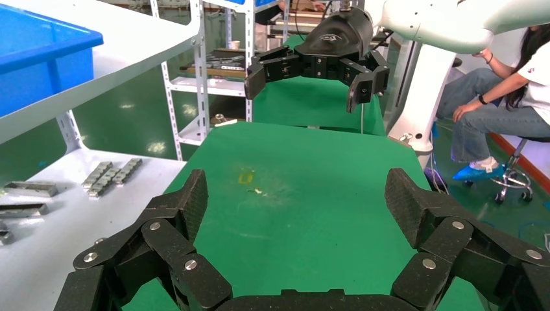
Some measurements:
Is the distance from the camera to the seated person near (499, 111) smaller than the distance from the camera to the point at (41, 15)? no
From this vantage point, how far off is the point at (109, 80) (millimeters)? 421 mm
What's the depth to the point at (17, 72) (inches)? 11.5 in
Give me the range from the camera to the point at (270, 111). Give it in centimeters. 134.1 cm
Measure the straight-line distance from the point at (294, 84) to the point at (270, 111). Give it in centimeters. 17.2 cm
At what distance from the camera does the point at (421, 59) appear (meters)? 1.548 m
